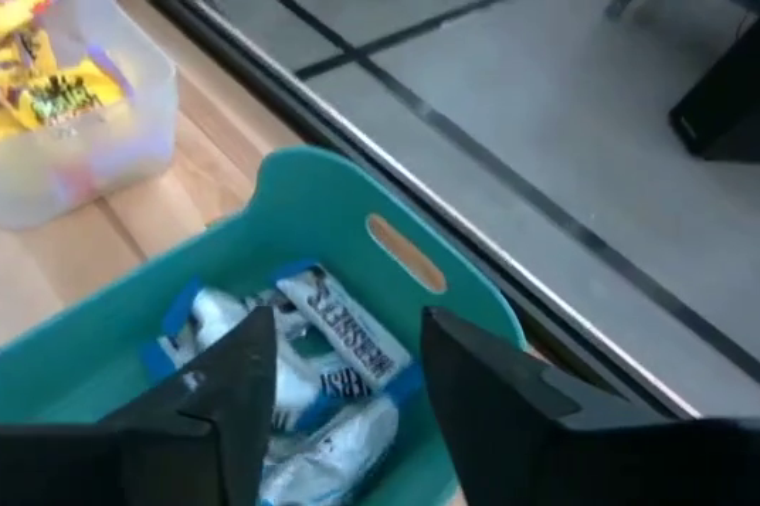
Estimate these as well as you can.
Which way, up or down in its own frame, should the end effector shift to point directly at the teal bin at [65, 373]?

Down.

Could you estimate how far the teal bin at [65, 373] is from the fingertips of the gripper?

About 154 mm.

